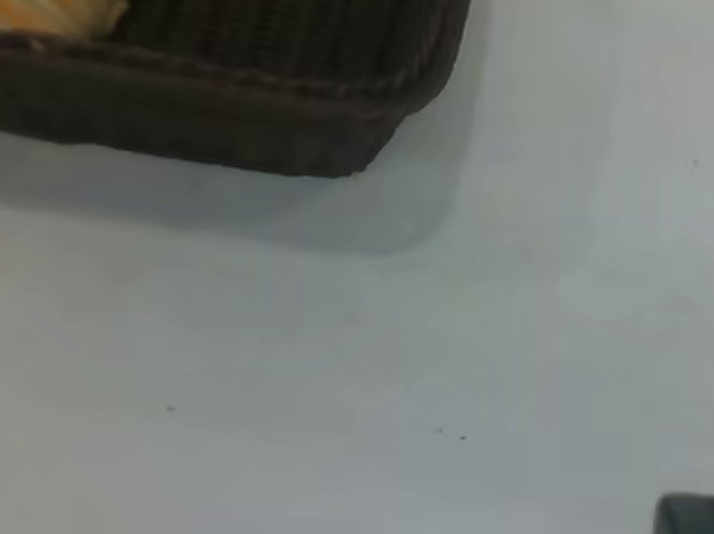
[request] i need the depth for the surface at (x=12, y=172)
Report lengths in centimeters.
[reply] 52.2 centimeters or so.
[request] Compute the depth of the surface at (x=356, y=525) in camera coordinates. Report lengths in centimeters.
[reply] 43.4 centimeters from the camera.
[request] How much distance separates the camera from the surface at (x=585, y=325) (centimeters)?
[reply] Approximately 47.5 centimeters.
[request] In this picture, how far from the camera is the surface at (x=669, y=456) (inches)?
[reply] About 17.5 inches from the camera.
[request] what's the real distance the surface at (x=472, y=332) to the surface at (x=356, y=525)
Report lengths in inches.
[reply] It's about 3.7 inches.
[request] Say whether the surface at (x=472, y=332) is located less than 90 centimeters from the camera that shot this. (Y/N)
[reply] Y
